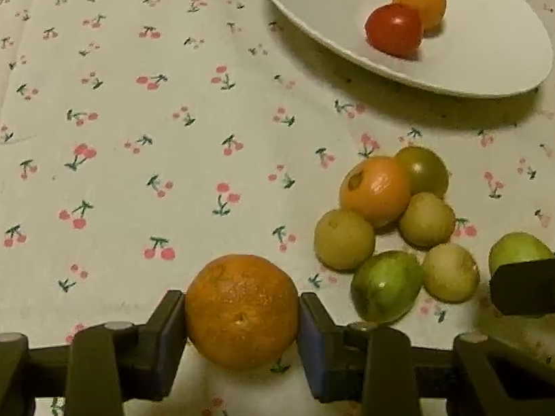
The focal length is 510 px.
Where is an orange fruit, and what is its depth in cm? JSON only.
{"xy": [239, 302], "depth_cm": 13.9}
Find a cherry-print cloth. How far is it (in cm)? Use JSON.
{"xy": [31, 149], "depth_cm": 25.2}
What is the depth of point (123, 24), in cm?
32.4
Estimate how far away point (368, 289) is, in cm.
19.8
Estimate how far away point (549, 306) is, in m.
0.130
